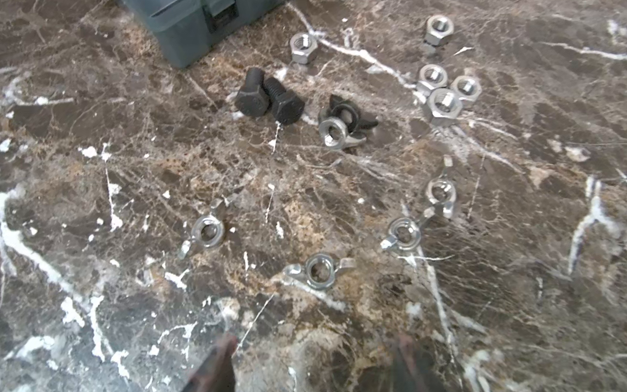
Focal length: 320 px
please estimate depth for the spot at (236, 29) Approx. 0.261 meters.
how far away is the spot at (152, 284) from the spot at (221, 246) Approx. 0.045 meters.
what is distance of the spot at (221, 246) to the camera Approx. 0.205 meters.
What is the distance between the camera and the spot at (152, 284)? Approx. 0.197 meters.
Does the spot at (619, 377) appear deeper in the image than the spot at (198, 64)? No.
